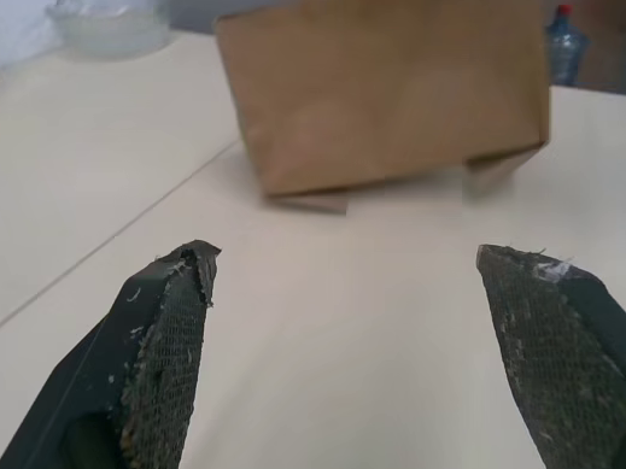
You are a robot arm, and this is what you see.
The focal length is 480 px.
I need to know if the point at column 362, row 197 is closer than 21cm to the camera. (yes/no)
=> No.
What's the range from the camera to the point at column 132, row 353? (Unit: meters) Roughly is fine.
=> 0.06m.
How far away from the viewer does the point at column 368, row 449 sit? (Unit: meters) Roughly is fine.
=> 0.20m.
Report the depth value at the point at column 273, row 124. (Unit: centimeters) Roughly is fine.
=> 31cm.
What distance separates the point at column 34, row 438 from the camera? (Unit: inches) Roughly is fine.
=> 2in.
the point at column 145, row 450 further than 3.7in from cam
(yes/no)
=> No.
